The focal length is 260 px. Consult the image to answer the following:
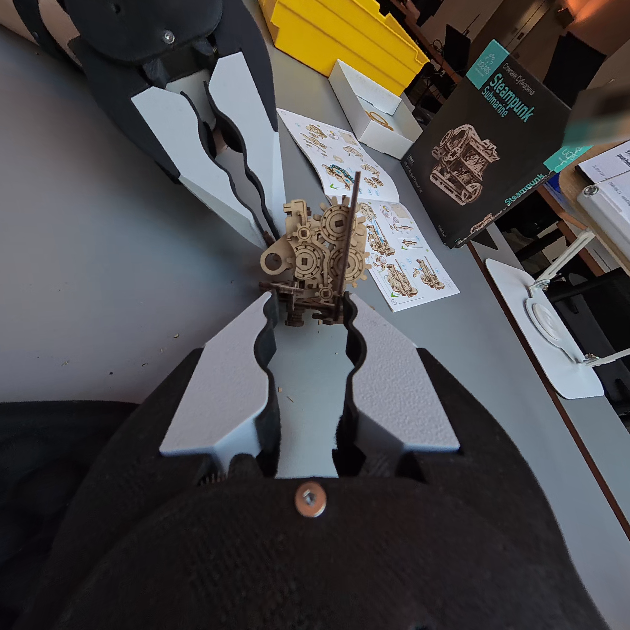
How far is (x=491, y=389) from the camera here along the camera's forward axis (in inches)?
10.63

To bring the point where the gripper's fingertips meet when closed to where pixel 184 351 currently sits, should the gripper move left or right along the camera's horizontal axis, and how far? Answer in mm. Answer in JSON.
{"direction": "left", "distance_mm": 72}

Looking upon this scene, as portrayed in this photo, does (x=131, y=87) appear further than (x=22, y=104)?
No

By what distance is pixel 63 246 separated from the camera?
0.14 m

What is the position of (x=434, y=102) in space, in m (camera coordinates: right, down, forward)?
(1.047, -1.863, 2.314)

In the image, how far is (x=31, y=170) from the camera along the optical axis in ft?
0.51

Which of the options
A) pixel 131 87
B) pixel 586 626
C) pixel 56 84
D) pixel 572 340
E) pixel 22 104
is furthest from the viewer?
pixel 572 340

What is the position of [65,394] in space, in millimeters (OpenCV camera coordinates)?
(-110, 35, 117)

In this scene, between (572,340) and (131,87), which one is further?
(572,340)

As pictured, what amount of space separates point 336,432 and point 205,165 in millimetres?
176

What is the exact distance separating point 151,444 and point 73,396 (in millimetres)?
87

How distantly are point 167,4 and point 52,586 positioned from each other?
0.701ft

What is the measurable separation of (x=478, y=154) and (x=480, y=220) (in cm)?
8.7

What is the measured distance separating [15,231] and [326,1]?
0.53m

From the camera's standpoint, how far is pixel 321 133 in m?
0.36

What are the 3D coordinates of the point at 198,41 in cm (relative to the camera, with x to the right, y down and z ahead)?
(-6.0, -14.0, 13.5)

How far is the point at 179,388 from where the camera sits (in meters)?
0.08

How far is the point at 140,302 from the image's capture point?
0.15m

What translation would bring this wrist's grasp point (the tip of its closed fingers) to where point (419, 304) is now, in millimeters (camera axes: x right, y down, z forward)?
(112, 2, 128)

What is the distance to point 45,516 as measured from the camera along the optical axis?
0.09 m

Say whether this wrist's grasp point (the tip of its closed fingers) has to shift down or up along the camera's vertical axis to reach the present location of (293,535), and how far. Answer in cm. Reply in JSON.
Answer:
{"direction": "down", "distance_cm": 5.1}

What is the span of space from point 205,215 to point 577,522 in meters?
0.41

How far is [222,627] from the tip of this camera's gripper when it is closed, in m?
0.13

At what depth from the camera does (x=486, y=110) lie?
0.34 m

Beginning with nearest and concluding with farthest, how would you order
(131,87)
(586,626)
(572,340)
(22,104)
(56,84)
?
(586,626)
(131,87)
(22,104)
(56,84)
(572,340)

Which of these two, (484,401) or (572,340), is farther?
(572,340)

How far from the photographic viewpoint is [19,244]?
0.14m
